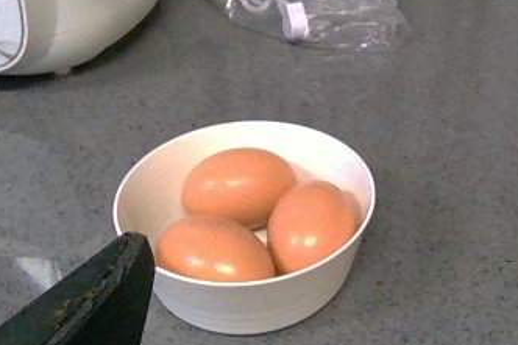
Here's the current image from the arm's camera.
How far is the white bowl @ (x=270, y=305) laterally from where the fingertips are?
Left 3.8 cm.
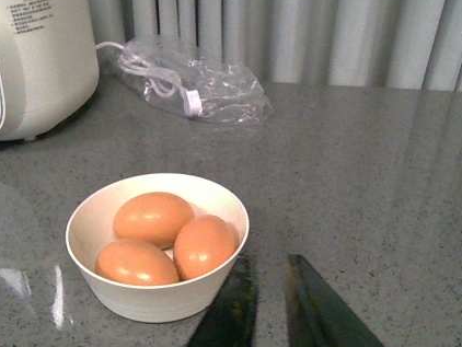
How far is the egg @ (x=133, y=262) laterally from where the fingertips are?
Left 6.4 cm.
